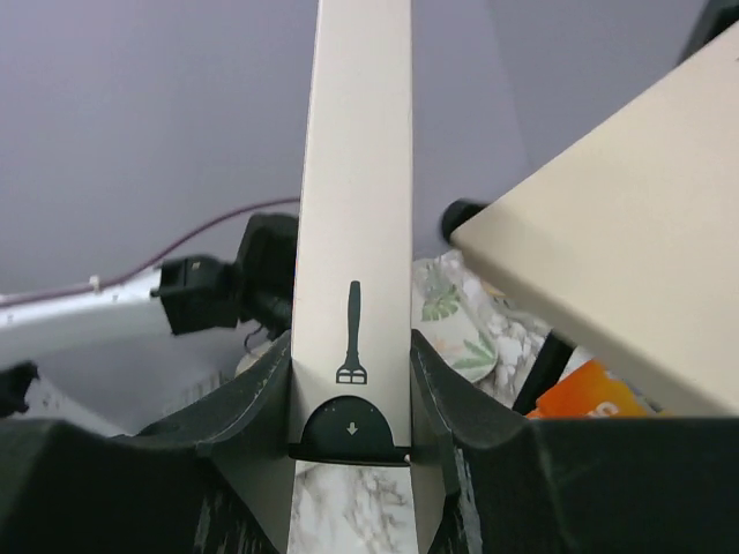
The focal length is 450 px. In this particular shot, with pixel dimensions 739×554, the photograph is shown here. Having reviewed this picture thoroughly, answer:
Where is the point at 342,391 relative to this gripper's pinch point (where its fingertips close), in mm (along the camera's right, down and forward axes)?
(-2, 10, -28)

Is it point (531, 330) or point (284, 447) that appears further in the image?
point (531, 330)

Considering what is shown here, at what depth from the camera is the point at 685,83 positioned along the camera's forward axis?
21.4cm

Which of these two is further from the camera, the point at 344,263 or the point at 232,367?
the point at 232,367

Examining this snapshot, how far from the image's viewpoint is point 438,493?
0.074 metres

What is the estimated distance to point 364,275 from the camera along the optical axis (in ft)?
0.430

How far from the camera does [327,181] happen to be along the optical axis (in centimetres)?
13.9

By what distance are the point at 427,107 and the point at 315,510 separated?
0.649m

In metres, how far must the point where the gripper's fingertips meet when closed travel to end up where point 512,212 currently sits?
0.098

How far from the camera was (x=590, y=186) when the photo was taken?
19.2 centimetres

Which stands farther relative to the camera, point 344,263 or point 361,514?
point 361,514

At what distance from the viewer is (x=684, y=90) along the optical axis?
0.692ft

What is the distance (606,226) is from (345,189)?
10.4cm

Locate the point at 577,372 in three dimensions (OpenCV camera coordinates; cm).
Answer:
(15.0, 6.8, 32.9)

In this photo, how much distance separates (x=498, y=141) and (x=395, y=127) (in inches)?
29.81

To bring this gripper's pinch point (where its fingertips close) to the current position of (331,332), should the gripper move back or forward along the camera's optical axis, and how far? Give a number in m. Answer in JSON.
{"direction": "back", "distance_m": 0.023}

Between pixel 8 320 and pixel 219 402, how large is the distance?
46.0 cm

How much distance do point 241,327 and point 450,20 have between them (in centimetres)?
65.2

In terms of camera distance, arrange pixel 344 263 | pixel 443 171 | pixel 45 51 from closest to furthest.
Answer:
1. pixel 344 263
2. pixel 45 51
3. pixel 443 171

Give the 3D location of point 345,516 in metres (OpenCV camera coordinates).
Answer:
(-0.036, 0.315, 0.598)

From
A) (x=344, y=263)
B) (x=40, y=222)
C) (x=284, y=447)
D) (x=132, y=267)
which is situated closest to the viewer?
(x=284, y=447)

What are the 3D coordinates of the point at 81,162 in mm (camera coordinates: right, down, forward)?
(-422, -170, 650)

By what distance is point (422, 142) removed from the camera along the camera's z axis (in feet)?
2.605

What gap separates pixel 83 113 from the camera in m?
0.619

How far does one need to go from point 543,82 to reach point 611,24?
0.183 meters

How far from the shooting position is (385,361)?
0.124 meters

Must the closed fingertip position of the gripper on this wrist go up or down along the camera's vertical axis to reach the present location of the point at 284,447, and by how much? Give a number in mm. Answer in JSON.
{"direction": "down", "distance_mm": 20}
